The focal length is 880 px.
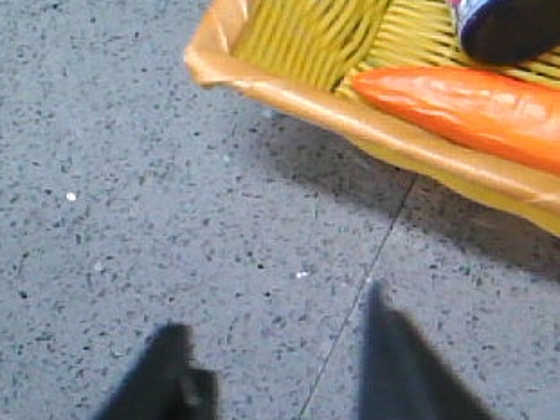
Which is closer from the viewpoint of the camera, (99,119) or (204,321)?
(204,321)

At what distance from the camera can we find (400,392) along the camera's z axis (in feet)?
0.333

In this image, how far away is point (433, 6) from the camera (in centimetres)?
35.2

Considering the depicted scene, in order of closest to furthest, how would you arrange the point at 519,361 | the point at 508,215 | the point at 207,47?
1. the point at 207,47
2. the point at 519,361
3. the point at 508,215

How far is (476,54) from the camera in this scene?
324 mm

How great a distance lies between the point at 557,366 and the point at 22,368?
0.569 ft

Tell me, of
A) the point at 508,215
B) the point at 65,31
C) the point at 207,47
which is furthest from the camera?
the point at 65,31

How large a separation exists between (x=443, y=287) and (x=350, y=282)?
0.104 feet

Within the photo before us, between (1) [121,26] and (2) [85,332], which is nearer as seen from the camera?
(2) [85,332]

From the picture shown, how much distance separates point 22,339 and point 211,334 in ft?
0.205

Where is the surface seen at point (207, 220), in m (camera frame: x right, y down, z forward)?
(-0.026, 0.004, 0.318)

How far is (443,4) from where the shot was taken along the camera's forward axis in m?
0.354

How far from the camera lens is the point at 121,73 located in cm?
34.8

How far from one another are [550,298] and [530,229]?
26 mm

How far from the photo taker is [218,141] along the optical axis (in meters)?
0.333

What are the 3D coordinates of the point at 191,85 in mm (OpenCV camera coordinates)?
(-35, -49, 345)

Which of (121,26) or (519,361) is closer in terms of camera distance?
(519,361)

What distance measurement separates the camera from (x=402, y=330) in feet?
0.356

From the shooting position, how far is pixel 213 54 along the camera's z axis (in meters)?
0.265

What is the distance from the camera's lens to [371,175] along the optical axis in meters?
0.326

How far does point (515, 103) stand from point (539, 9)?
4.0 cm

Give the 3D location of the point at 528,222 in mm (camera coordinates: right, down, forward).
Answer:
(88, 4, 318)

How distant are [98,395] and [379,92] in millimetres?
138
